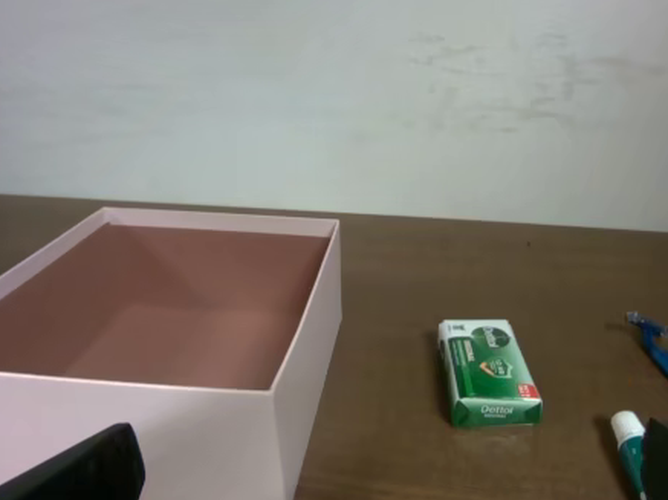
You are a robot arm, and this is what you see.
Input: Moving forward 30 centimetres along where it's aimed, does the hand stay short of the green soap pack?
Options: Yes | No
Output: No
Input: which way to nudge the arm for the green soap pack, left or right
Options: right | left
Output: right
